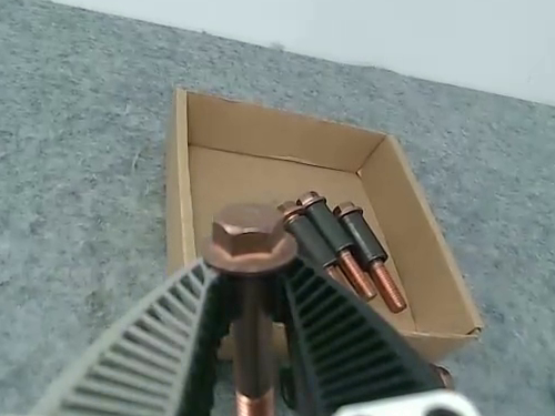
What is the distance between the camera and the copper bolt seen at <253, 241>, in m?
0.110
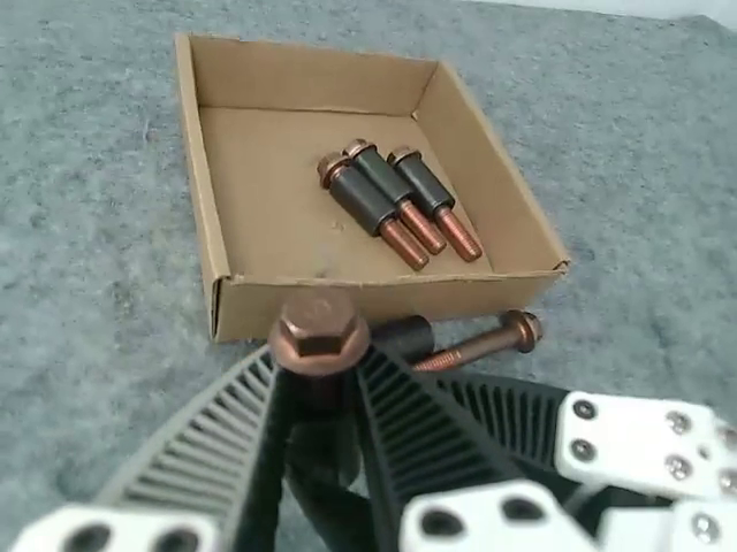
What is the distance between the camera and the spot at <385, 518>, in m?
0.082
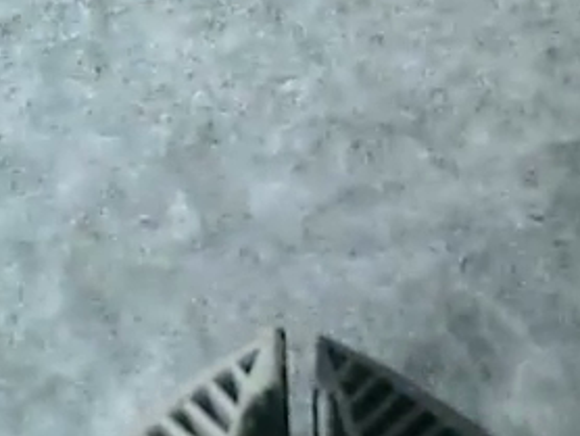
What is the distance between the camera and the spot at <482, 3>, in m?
0.180
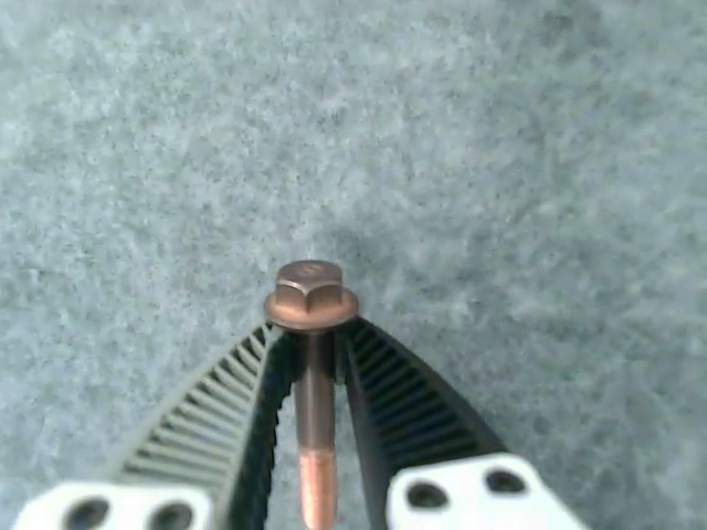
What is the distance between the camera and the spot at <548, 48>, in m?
0.162
